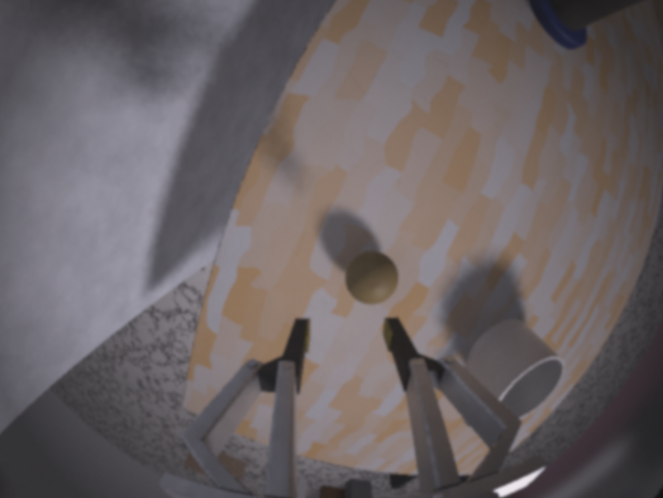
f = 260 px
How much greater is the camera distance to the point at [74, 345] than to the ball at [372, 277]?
The point at [74, 345] sits 4.5 centimeters further back.
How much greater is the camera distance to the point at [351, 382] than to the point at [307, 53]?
The point at [351, 382] sits 8.5 centimeters further back.
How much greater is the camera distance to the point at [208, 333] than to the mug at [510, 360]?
The point at [208, 333] sits 6.3 centimeters further back.
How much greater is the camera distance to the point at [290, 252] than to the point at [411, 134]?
The point at [290, 252] sits 3.0 centimeters further back.
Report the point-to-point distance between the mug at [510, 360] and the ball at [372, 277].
approx 16.3 centimeters
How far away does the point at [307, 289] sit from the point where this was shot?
23.3 centimeters.
